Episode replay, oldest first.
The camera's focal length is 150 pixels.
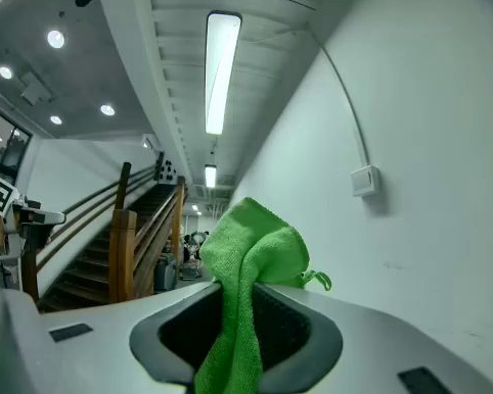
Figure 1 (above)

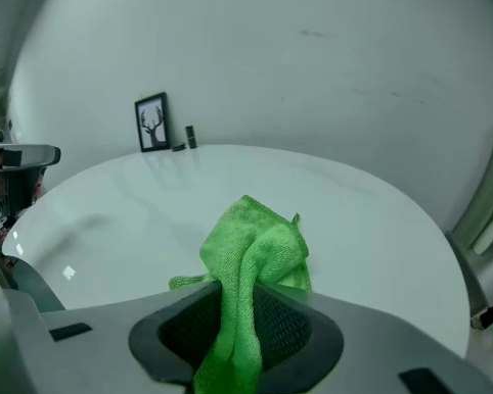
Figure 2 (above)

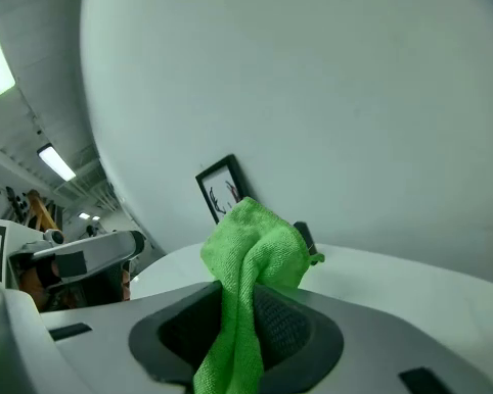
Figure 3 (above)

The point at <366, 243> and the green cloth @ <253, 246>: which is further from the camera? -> The point at <366, 243> is further.
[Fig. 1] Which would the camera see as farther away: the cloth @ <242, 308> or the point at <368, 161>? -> The point at <368, 161>, by depth.
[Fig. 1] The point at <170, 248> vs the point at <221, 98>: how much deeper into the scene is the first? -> Roughly 1.744 m.
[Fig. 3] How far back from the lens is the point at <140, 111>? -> Approximately 0.397 m.
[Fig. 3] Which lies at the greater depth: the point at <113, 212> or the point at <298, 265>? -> the point at <113, 212>
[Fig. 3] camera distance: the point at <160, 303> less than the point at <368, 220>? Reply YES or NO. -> YES
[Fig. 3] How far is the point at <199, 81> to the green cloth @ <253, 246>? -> Around 0.277 m, point to point.
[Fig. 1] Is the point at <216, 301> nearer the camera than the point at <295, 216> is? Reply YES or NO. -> YES
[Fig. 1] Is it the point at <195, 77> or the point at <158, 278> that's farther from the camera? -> That would be the point at <158, 278>.
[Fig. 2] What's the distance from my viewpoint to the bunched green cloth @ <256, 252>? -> Approximately 0.112 m.
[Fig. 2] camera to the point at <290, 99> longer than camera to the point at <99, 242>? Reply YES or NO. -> YES
